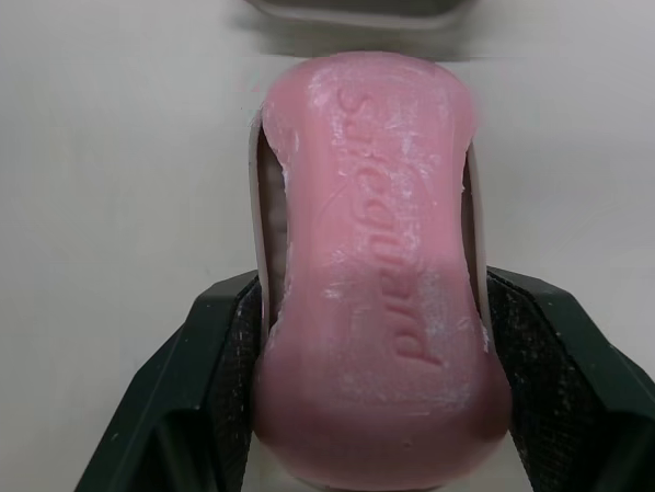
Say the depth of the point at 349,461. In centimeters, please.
6.9 cm
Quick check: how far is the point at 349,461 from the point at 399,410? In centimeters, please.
1.2 cm
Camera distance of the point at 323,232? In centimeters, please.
7.9 cm
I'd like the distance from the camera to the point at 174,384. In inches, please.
2.4 in
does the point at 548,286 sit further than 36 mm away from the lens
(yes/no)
yes
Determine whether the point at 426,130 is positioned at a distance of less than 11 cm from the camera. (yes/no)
yes
